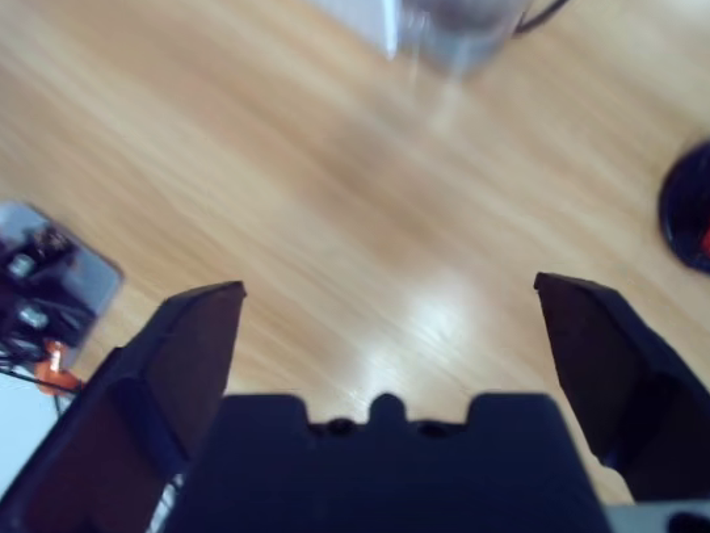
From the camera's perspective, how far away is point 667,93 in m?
0.291

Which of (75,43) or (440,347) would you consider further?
(75,43)

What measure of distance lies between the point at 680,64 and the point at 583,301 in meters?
0.320

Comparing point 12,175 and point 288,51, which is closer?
point 288,51

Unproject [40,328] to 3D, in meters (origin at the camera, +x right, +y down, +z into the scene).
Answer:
(-0.253, 0.051, 0.328)

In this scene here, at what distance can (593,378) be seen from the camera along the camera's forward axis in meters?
0.086

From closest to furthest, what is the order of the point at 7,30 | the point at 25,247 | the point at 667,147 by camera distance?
the point at 667,147 < the point at 25,247 < the point at 7,30

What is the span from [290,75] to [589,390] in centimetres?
31.6

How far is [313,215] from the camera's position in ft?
1.077

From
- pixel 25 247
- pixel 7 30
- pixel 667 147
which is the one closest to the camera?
pixel 667 147

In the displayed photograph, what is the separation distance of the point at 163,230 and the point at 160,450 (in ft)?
0.969

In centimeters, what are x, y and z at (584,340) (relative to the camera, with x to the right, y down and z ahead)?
(5.6, 1.8, 9.1)

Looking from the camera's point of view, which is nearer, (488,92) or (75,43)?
(488,92)

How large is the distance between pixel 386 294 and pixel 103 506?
0.877 ft

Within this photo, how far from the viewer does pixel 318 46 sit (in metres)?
0.322

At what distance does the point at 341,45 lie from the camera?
320 millimetres

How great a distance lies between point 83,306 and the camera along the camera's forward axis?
0.345 meters

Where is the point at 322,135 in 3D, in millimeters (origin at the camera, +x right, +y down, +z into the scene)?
(-25, -103, 325)

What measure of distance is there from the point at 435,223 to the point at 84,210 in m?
0.294

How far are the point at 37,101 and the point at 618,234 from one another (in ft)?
1.605

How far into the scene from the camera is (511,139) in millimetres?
307

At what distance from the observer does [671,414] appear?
66 mm

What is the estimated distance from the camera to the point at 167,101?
338 mm
